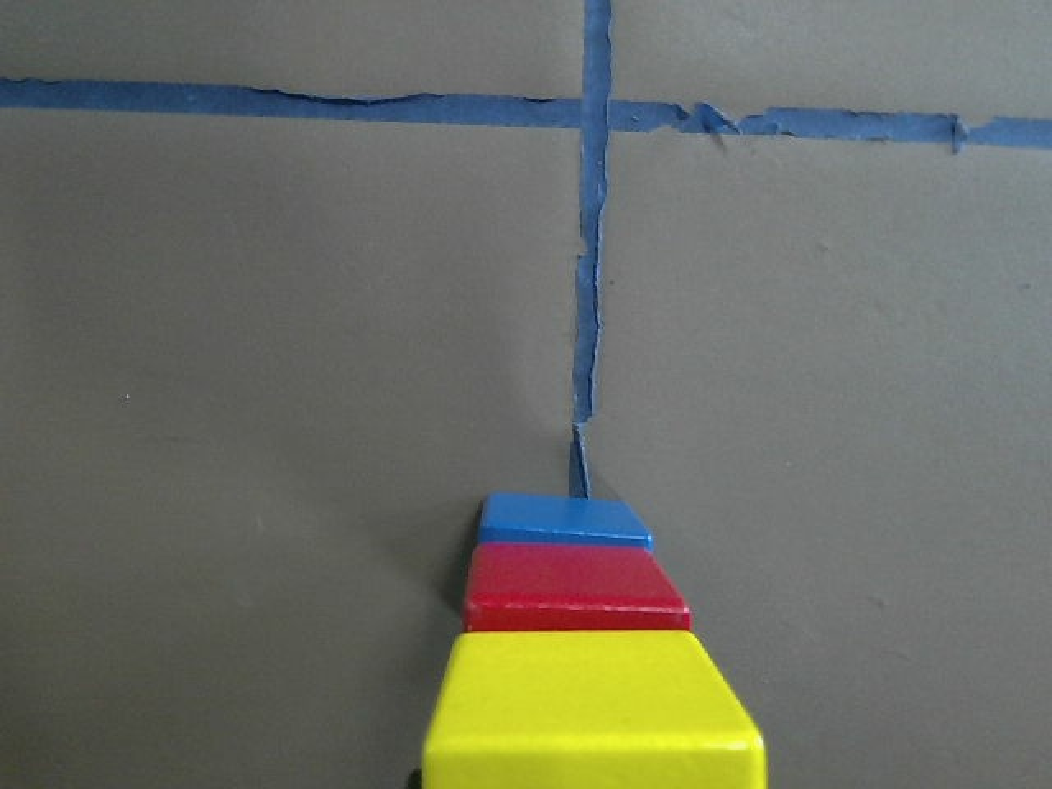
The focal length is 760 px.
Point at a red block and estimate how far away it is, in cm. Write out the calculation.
Location: (523, 587)
Edge pixels: (469, 586), (673, 586)
Apparent size = 673 - 469 = 204 px
Physical size ~ 4.9 cm
Distance from the camera = focal length * physical size / apparent size = 760 * 4.9 / 204 = 18.3 cm
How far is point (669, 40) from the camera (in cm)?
25.9
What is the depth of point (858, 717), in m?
0.277
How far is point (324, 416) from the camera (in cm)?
26.4
